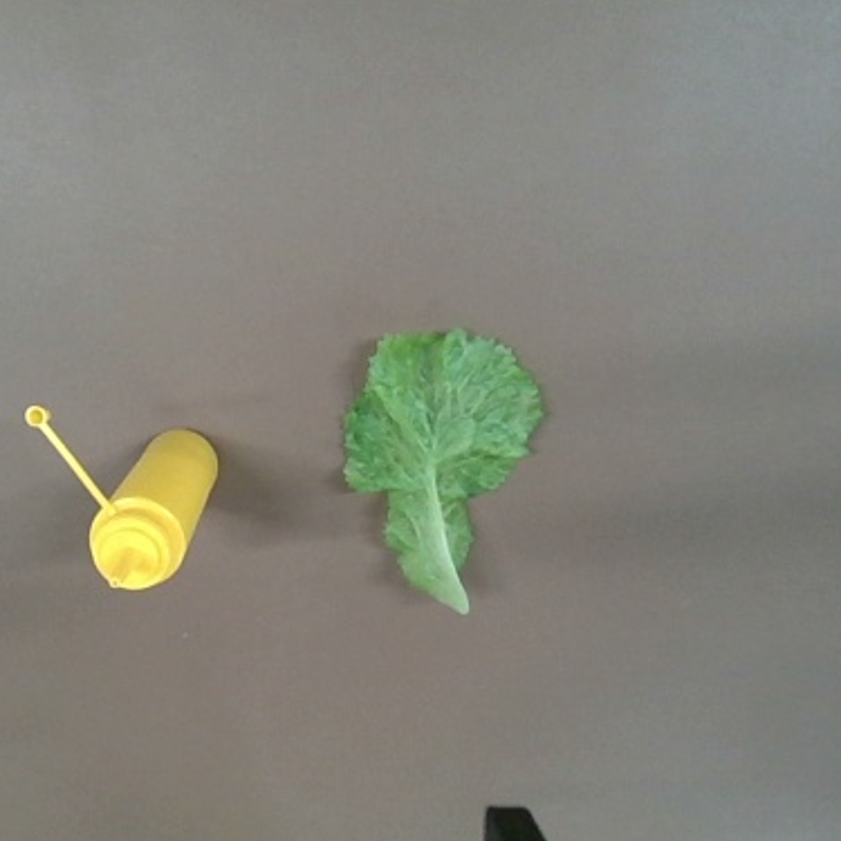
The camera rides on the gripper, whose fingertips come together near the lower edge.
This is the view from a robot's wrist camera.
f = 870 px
How should I move, left or right, to get my gripper in line with the yellow squeeze bottle seen at column 142, row 530?
left
How should I move, left or right, to get my gripper in line with the green lettuce leaf seen at column 440, row 422?
right
Quick one: in the hand's frame, is the yellow squeeze bottle seen at column 142, row 530 up or down from the tool line, and how far? No need to be exact.
up 2 centimetres
The yellow squeeze bottle seen at column 142, row 530 — how far ahead of the fingertips along the approach axis? No need to be exact.
25 centimetres
